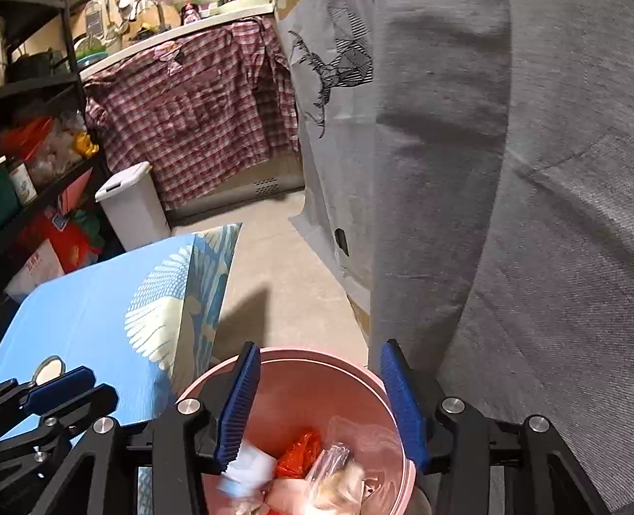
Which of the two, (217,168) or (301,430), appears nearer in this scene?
(301,430)

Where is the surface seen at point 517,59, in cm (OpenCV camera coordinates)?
(10.5, -10.8, 10.9)

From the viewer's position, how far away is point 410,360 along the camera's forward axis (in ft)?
0.857

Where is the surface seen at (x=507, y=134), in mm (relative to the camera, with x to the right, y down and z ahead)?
(111, -74, 142)

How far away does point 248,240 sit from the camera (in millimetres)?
1085

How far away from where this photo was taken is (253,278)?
2.946ft

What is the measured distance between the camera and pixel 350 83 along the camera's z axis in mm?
319

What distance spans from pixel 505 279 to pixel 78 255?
1136mm

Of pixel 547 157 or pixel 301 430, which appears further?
pixel 301 430

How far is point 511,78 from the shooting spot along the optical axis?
0.401 feet

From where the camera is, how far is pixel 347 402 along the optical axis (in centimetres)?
32.5

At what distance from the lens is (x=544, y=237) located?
126mm

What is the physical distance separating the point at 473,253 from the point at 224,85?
43.53 inches

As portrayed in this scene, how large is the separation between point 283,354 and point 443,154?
25.7 cm

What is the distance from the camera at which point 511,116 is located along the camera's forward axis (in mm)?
131

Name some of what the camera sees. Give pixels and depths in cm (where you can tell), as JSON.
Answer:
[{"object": "orange-red wrapper", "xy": [297, 455], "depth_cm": 38.1}, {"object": "round pink bin", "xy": [379, 396]}, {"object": "blurred white-and-blue wrapper", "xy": [246, 469], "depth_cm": 30.6}]

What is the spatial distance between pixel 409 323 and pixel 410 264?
54mm

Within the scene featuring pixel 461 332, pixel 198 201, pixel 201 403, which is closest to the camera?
pixel 201 403
